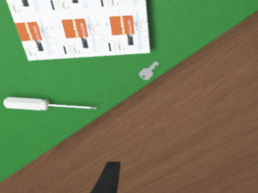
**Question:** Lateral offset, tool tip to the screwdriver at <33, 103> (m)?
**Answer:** It's 0.219 m to the left.

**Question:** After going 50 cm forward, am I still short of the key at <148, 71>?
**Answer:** No.

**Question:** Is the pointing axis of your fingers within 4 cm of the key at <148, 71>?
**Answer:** No.

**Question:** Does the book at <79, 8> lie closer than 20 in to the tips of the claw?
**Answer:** Yes.

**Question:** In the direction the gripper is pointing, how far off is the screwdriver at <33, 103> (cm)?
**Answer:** About 23.6 cm.

